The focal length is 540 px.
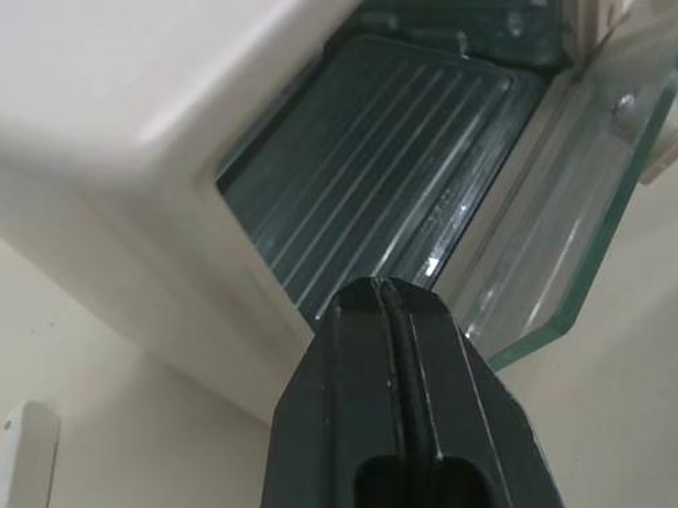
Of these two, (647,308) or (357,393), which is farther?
(647,308)

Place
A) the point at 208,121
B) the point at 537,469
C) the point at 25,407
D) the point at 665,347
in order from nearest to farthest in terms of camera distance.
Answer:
1. the point at 537,469
2. the point at 208,121
3. the point at 665,347
4. the point at 25,407

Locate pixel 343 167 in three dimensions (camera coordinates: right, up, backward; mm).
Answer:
(3, 47, -288)

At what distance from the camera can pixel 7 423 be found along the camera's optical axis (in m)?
0.306

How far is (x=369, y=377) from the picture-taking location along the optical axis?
65 mm

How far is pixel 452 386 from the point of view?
0.210ft

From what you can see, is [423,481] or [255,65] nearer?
[423,481]

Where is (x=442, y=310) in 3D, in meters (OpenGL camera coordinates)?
(0.015, -0.008, -0.075)

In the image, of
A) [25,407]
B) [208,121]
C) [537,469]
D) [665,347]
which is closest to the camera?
[537,469]

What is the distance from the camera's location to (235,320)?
0.131m

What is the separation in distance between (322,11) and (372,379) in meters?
0.074

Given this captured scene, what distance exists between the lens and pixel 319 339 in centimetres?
7.4

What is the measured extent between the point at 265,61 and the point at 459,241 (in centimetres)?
16.1

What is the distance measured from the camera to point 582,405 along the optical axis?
0.709ft

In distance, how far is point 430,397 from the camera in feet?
0.205

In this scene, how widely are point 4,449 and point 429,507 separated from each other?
0.308 m

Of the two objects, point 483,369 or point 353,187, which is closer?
point 483,369

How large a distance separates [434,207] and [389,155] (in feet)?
0.153

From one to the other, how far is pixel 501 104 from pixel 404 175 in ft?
0.228

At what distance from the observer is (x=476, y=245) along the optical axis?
23.7 cm

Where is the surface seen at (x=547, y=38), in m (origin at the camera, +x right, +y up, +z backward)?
(0.114, 0.118, -0.290)

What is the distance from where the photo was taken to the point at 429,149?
28.1cm

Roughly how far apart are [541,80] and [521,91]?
0.051 feet
